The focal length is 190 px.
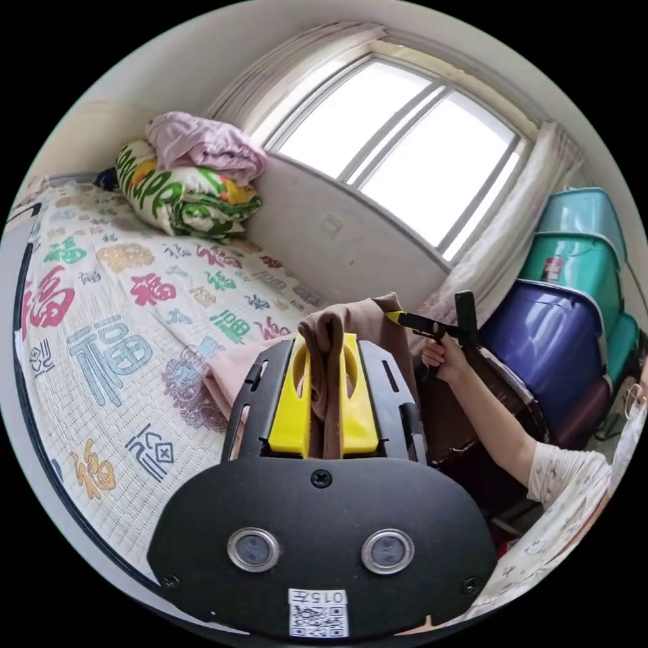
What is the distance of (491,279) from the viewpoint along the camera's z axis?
534mm

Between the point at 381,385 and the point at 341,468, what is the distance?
0.143ft

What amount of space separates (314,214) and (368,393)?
904 millimetres

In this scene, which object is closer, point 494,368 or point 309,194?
point 494,368

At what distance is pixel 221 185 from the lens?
555 millimetres

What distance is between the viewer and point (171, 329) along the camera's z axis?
0.283 m

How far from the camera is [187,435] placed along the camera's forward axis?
18.3cm

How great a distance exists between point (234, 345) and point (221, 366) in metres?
0.116

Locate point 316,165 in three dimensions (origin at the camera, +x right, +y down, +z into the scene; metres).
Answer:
(-0.050, -0.979, 0.876)

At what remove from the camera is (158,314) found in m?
0.279

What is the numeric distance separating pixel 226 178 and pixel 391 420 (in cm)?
95.5

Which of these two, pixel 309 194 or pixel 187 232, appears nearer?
pixel 187 232

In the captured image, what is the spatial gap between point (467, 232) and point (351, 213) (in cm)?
66.5

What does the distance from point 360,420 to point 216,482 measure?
2.19 inches

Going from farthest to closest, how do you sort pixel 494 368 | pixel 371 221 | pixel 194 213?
1. pixel 371 221
2. pixel 194 213
3. pixel 494 368

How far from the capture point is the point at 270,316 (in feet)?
1.762

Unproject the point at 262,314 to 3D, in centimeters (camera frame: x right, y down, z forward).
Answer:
(-17.6, -4.4, 51.9)

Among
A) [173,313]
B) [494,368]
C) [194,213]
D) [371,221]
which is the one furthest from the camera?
[371,221]

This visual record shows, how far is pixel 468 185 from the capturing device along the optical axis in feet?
2.261

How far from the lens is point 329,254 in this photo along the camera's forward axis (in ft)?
2.746

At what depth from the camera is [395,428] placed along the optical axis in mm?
64

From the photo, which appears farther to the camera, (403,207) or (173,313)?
(403,207)

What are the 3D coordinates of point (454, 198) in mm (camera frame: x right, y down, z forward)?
(714, -730, 746)
